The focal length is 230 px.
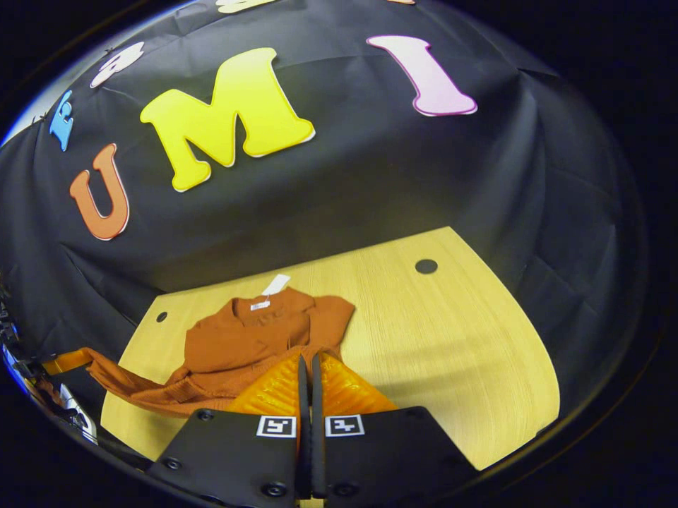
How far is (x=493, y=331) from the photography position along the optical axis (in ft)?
1.073

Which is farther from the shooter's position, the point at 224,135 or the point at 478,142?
the point at 478,142

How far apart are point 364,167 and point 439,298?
0.349 m

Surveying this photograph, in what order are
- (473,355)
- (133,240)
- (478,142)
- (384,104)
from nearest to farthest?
(473,355)
(384,104)
(478,142)
(133,240)

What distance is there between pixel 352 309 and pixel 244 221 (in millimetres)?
341

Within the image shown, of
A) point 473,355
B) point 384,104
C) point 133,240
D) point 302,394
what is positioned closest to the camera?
point 302,394

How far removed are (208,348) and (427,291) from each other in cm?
52.0

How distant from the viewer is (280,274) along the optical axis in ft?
2.116

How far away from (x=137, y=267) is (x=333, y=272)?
0.653 metres

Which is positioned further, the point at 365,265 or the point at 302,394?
the point at 365,265

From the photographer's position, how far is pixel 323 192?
485 millimetres

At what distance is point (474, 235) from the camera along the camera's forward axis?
0.612 meters

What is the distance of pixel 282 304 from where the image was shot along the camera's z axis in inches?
20.38

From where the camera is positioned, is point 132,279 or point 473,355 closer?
point 473,355

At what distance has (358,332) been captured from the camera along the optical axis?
41.7cm

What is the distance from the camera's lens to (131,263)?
0.512 meters

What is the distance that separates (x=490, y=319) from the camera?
0.352 m

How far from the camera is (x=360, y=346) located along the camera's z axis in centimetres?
38.7

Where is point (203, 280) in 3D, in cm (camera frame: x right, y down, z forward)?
(-44.7, 9.9, 64.9)

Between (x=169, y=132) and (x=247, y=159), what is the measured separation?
0.720ft

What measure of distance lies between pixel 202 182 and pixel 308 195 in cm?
24.9

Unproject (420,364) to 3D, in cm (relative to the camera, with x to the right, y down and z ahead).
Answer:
(14.5, 20.8, 32.5)

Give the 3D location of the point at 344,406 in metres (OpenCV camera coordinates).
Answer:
(0.005, 0.076, 0.079)
